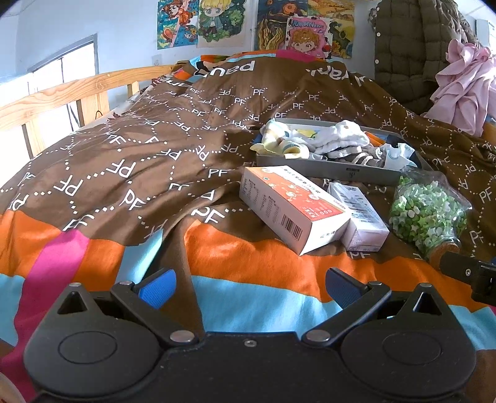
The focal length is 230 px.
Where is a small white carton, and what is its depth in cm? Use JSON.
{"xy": [307, 219], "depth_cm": 22.4}
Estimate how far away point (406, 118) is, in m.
0.496
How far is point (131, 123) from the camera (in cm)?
37.2
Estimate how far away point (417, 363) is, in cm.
3.9
